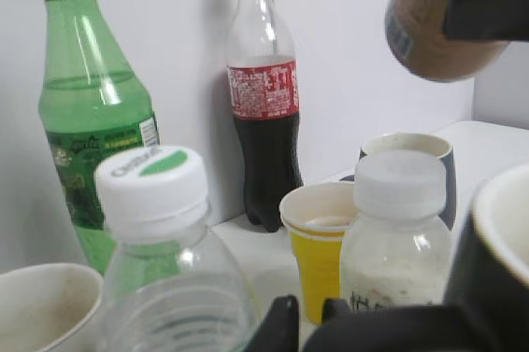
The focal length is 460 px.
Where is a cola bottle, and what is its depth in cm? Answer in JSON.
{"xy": [264, 122], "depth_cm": 39.8}
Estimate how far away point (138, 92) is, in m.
0.263
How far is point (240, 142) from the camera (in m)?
0.423
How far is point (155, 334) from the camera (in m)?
0.147
